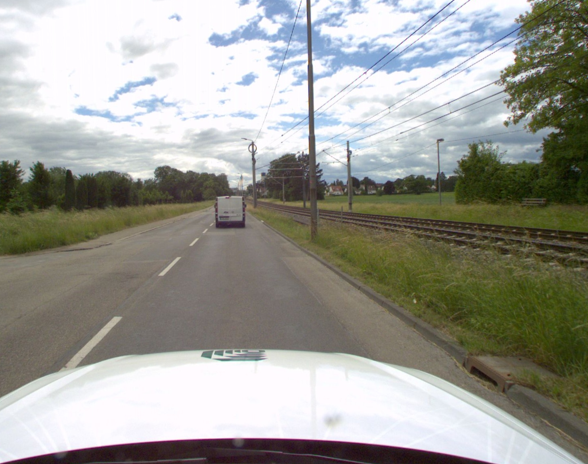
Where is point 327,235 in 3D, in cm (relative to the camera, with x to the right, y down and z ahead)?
(78, 7, 1069)

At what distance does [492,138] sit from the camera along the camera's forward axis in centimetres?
3733

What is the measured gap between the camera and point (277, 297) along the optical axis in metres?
6.59

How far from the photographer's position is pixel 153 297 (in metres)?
6.31

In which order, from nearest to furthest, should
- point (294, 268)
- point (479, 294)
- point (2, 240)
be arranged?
point (479, 294) → point (294, 268) → point (2, 240)

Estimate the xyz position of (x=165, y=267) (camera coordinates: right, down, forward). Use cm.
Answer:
(-313, 86, 907)

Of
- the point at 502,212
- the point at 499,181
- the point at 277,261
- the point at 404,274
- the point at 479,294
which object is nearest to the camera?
the point at 479,294

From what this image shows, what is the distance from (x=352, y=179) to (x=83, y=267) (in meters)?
40.9

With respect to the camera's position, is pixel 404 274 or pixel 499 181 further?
pixel 499 181

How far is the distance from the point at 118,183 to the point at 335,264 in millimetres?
39936

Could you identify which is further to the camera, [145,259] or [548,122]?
[548,122]

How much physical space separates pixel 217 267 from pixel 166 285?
2.20 metres

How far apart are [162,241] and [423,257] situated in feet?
40.6

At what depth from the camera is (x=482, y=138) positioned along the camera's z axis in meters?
37.0

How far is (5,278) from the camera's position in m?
8.34

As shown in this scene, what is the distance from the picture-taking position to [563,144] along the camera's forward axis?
29.4 metres

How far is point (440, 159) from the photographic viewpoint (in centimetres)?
3447

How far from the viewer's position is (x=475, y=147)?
124 feet

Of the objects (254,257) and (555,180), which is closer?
(254,257)

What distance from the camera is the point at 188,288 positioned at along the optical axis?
275 inches

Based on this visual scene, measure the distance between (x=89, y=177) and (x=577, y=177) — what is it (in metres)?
40.2

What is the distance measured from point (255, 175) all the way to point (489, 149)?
23354mm

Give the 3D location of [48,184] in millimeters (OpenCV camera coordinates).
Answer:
(-19652, -3656, 28283)
